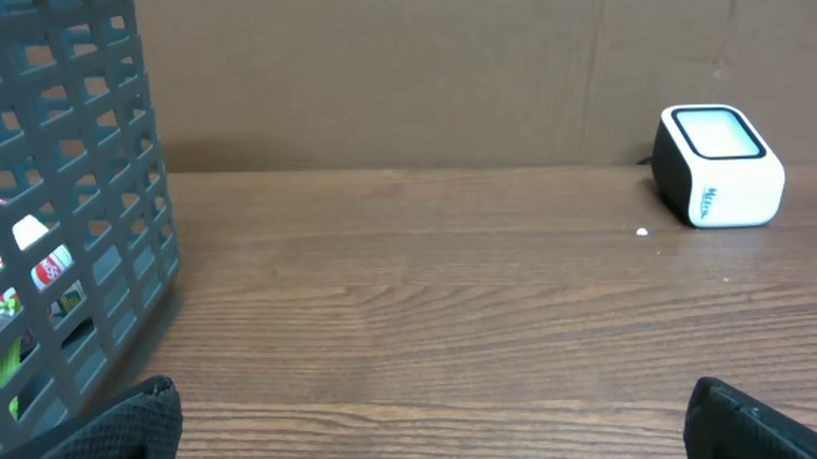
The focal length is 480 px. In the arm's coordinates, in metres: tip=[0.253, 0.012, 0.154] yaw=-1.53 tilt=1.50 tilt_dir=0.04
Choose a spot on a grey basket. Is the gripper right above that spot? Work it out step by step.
Grey basket: at (89, 103)
Where the gripper would land: below the picture
Gap right in the picture ≈ -0.182 m
Gap up in the picture ≈ 0.194 m
Picture right, in the arm's axes = (cos(yaw), sin(yaw)) = (cos(-1.53), sin(-1.53)) = (0.041, -0.999)
Picture up, in the arm's axes = (-sin(yaw), cos(yaw)) = (0.999, 0.041)
Move = gap right × picture right + gap up × picture up = -0.182 × (0.041, -0.999) + 0.194 × (0.999, 0.041) = (0.186, 0.190) m
Goal = tip + move = (0.253, 0.012) + (0.186, 0.190) = (0.439, 0.202) m
Distance to move = √(0.186² + 0.190²) = 0.266 m
Lined up (within 0.02 m)? 0.266 ≥ 0.02, so no
